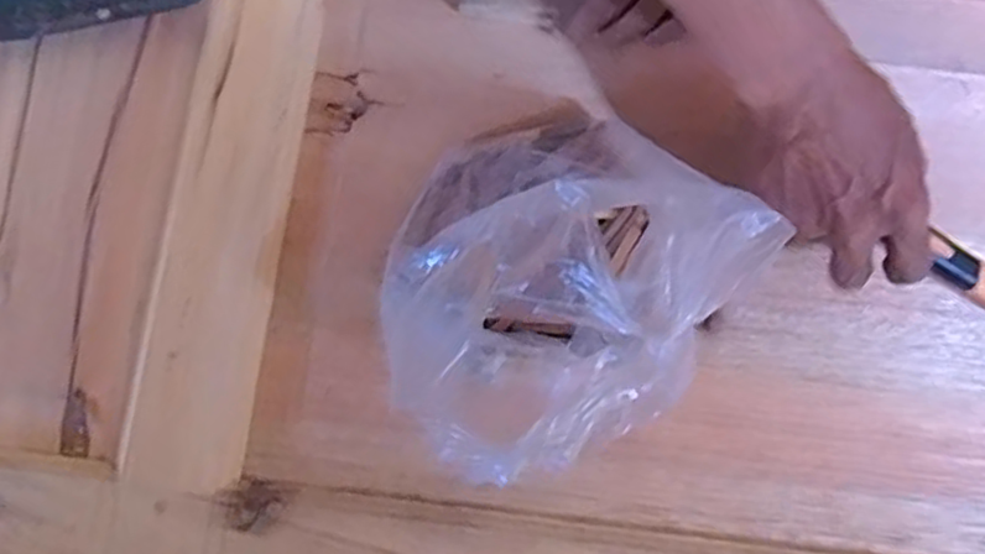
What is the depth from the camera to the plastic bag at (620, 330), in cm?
41.8
